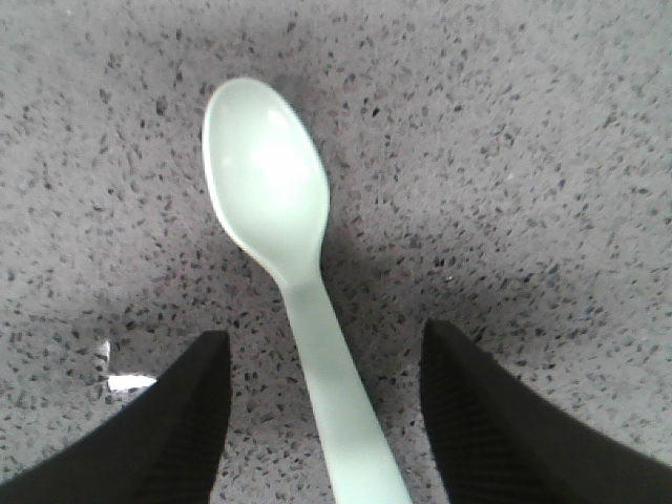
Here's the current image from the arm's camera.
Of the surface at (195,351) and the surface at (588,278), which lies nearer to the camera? The surface at (195,351).
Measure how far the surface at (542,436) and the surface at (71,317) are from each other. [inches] About 5.2 inches.
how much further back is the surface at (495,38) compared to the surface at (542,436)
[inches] About 3.6 inches.
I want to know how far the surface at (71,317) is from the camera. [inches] About 6.1 inches.
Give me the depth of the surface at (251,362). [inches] About 6.2 inches.
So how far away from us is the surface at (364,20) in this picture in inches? About 6.3 inches.
